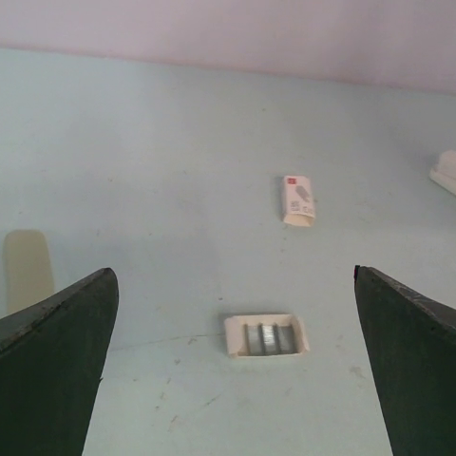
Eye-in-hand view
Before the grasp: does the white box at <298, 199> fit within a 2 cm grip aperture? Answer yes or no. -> no
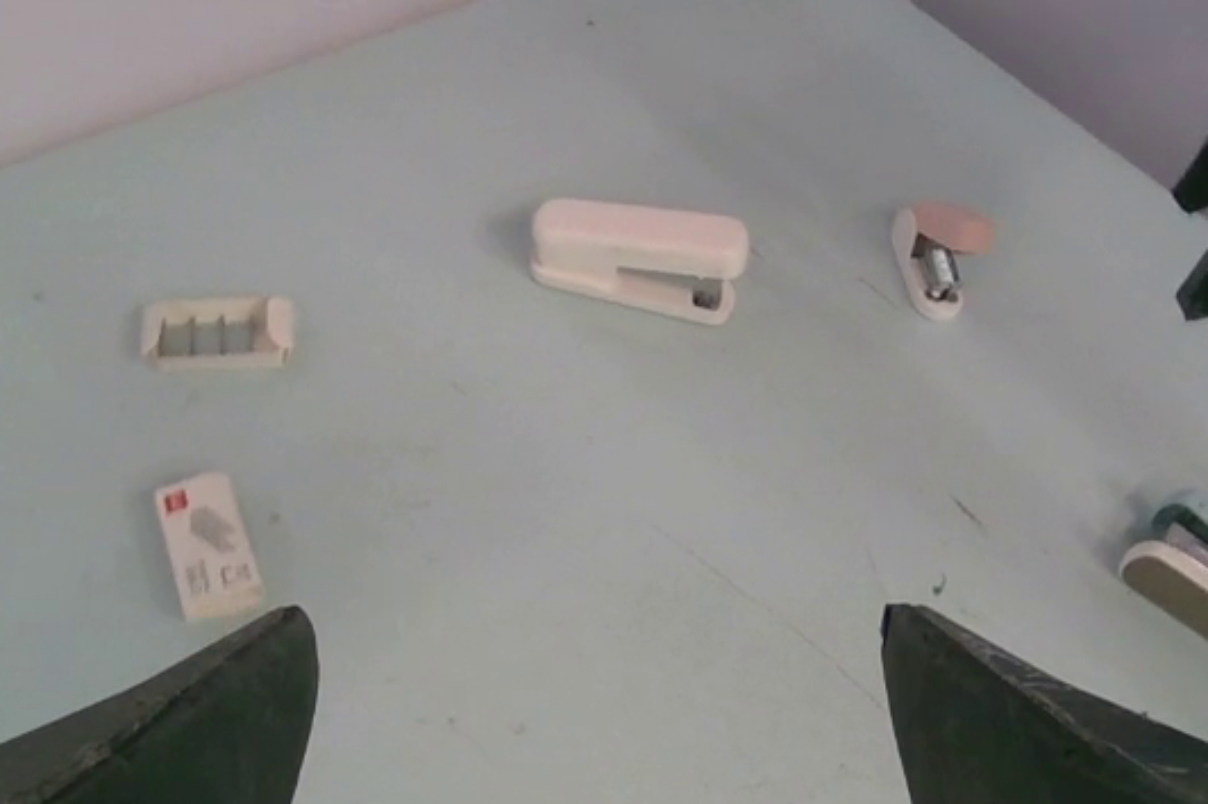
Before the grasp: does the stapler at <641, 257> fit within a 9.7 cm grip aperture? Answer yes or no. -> yes
